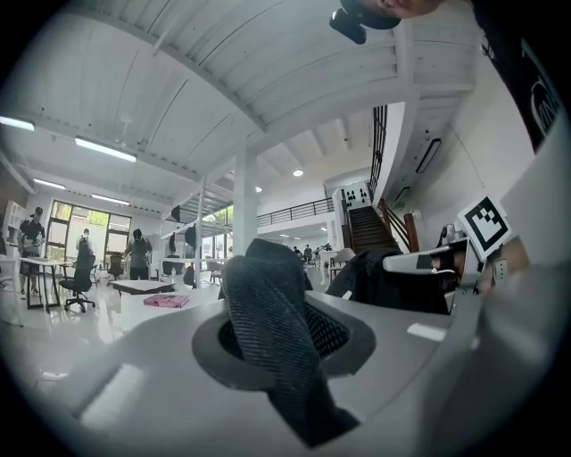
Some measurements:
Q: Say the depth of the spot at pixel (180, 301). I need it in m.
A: 0.60 meters
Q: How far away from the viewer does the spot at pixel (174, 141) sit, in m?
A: 1.68 meters
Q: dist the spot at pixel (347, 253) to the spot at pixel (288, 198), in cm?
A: 606 centimeters
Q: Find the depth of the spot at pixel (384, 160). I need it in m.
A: 2.68 meters
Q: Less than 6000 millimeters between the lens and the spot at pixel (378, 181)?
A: Yes
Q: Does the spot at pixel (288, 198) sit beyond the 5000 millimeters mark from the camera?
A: Yes
